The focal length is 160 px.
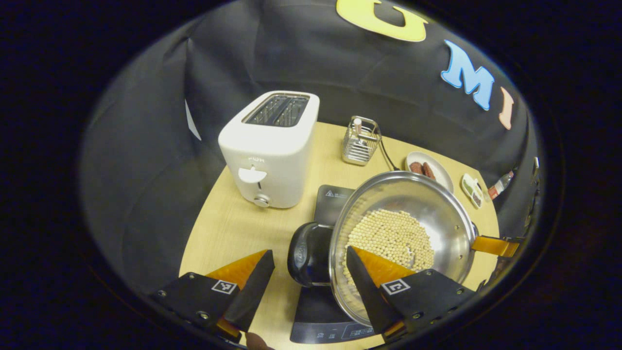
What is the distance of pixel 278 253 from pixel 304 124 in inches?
10.14

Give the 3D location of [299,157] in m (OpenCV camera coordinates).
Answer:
(-0.014, -0.031, 0.203)

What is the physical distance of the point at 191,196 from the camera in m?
0.423

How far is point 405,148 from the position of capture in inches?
19.71

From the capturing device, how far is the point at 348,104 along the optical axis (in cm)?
45.4

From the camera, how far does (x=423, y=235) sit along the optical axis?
21.7 cm

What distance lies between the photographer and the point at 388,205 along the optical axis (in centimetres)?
24.5

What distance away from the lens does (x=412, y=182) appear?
0.744ft

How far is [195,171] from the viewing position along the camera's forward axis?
45.1 cm

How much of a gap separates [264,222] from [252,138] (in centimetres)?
19.6

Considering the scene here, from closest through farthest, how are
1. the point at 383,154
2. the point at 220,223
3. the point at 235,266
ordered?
1. the point at 235,266
2. the point at 220,223
3. the point at 383,154

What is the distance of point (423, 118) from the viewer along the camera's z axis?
0.433 m

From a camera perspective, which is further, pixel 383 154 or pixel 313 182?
pixel 383 154

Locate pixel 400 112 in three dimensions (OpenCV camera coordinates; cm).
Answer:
(31.8, -26.6, 43.8)

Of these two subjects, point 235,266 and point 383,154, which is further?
point 383,154

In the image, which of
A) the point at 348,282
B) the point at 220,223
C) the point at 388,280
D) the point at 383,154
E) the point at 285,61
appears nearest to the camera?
the point at 388,280

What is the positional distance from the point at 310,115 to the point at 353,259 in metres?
0.230

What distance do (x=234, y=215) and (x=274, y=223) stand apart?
8.9 cm

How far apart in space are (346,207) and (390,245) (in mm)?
126

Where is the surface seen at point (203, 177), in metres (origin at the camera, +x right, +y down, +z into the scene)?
(-0.413, -0.002, 0.501)

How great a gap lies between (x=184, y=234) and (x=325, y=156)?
0.555 metres

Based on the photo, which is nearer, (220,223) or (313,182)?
(220,223)

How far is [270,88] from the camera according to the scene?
16.57 inches
